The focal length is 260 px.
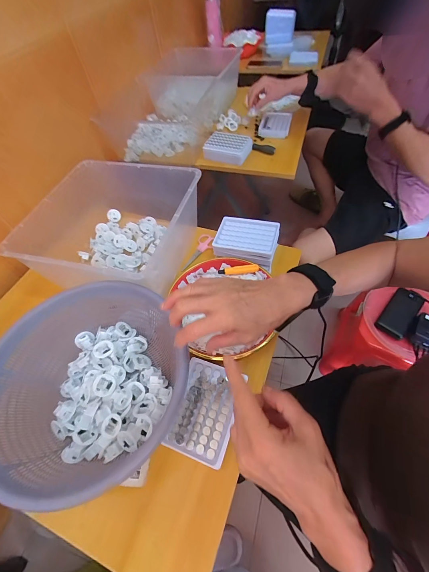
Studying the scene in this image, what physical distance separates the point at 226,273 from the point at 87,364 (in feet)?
1.00

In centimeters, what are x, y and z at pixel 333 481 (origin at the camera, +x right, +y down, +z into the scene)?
(9.4, 15.5, 20.1)

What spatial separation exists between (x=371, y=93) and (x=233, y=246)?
589 millimetres

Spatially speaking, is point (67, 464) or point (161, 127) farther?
point (161, 127)

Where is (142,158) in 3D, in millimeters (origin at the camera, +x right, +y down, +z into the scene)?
(-231, -411, 847)

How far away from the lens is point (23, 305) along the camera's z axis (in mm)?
596

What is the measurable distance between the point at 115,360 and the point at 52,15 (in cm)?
75.2

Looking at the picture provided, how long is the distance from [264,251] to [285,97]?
0.65 meters

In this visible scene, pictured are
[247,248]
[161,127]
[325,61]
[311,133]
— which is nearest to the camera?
[247,248]

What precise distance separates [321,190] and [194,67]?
0.75 meters

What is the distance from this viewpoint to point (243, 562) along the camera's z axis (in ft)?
2.12

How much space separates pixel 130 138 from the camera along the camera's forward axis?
2.839 feet

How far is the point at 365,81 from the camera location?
0.65 m

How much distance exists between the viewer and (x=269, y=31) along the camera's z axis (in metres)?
1.11

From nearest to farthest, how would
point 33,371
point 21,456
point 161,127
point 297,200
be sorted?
point 21,456 < point 33,371 < point 161,127 < point 297,200

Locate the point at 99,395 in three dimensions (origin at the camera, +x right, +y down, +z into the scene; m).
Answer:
(-0.176, 0.169, 0.398)

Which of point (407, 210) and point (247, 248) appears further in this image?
point (407, 210)

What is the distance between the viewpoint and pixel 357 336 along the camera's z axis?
0.73 m

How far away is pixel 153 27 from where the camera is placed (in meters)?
0.93

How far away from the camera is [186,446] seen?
360 millimetres

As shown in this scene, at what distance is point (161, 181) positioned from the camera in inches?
23.70

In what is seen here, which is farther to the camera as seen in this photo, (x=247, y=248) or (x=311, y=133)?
(x=311, y=133)

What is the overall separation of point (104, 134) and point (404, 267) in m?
0.83
